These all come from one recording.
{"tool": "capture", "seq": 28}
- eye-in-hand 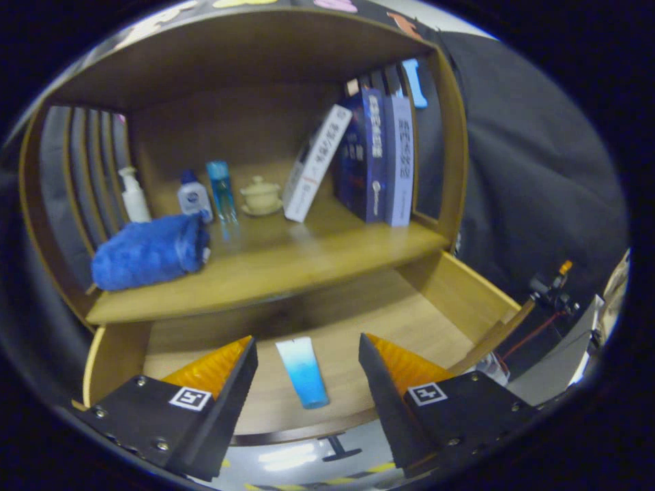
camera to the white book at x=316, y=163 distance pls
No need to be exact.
about 36 centimetres
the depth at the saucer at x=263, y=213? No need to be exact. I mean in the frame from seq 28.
about 44 centimetres
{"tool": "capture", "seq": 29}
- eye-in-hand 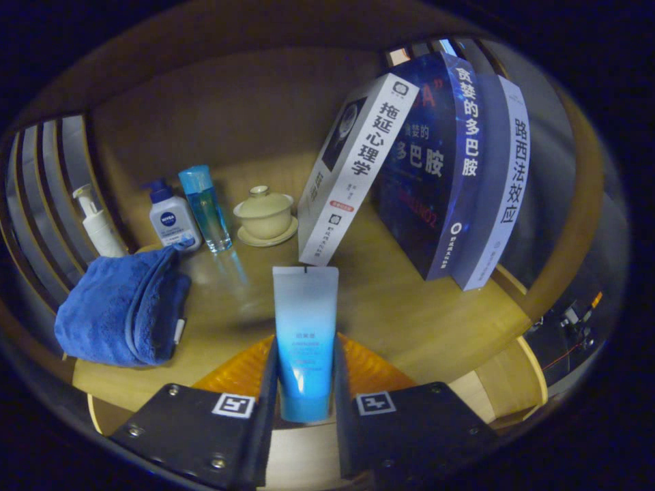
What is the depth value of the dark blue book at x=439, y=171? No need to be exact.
about 18 centimetres
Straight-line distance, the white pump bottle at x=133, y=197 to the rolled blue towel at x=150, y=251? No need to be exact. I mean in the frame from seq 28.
about 22 centimetres
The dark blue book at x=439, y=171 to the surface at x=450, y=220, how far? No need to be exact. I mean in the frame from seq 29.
about 5 centimetres
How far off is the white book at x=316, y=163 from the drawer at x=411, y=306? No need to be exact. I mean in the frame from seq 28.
about 32 centimetres
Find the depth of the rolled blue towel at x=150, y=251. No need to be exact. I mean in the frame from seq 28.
about 22 centimetres
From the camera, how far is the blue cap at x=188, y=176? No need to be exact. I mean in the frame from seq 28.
about 37 centimetres
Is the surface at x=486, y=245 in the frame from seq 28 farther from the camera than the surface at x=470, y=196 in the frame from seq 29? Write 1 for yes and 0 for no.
1
